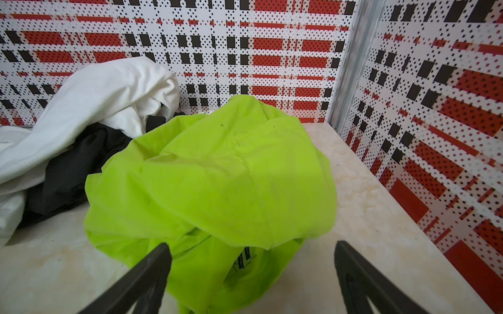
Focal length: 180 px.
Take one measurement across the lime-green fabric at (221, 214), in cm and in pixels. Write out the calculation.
Real size ≈ 19.2 cm
Opposite edges: (153, 130), (275, 280)
Size in pixels = √((275 - 153)² + (280 - 130)²) = 193 px
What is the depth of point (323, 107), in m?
0.492
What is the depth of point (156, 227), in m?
0.131
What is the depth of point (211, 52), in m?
0.413
